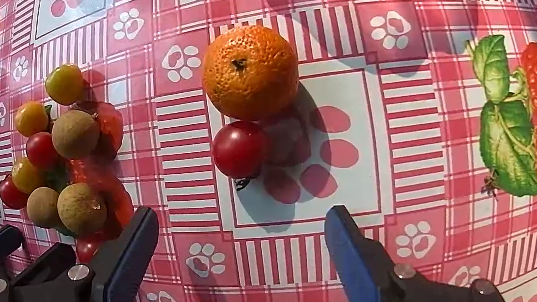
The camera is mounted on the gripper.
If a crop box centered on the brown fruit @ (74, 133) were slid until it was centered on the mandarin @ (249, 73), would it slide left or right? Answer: right
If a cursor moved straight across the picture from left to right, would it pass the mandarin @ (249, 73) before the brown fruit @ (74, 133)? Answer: no
